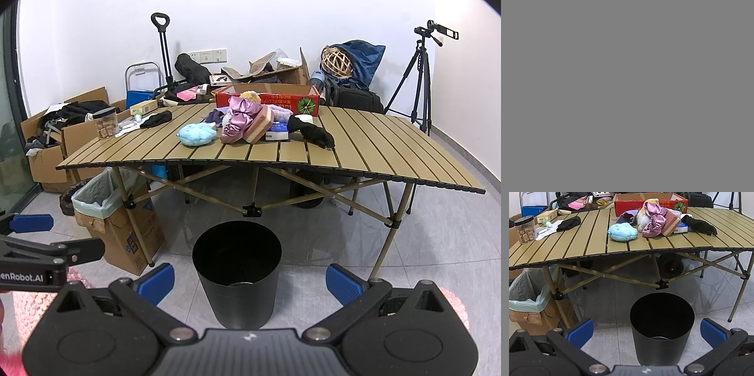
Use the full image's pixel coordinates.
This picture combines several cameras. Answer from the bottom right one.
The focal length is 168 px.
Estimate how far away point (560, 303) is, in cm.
59.5
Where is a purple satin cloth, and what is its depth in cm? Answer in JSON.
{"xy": [654, 220], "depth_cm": 46.3}
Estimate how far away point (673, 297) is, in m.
0.623
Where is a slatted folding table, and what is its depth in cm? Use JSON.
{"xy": [738, 233], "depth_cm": 57.5}
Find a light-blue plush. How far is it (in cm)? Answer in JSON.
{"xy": [623, 232], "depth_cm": 45.6}
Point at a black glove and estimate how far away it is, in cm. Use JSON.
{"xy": [701, 226], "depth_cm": 52.0}
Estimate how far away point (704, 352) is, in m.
0.700
